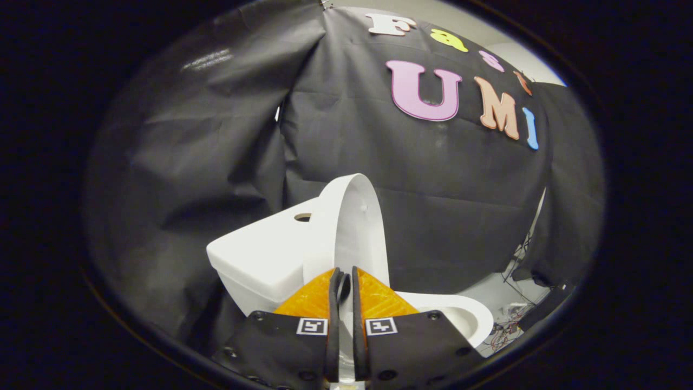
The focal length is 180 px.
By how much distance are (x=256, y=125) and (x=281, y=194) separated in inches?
9.79

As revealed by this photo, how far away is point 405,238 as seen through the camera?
660 millimetres

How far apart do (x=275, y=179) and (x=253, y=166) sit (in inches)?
3.70

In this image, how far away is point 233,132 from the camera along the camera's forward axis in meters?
0.30

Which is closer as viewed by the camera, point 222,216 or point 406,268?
point 222,216

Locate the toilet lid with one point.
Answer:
(355, 228)

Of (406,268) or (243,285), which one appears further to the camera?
(406,268)

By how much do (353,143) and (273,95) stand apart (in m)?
0.32

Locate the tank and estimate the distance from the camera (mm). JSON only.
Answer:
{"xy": [260, 254], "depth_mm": 159}

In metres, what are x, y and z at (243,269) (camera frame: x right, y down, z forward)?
(-0.101, 0.072, 0.132)

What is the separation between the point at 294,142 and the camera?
0.54m

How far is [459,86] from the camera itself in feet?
1.50

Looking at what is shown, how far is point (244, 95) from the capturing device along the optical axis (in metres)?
0.30

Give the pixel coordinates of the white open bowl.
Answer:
(466, 319)

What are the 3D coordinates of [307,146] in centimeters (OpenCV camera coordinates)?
(-14.8, -21.3, 55.4)

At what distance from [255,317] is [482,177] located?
2.631 feet

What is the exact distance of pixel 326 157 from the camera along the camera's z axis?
57.6 cm

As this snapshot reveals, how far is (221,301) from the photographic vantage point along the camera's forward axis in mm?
270

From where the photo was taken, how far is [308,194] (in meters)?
0.59

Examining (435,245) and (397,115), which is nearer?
(397,115)
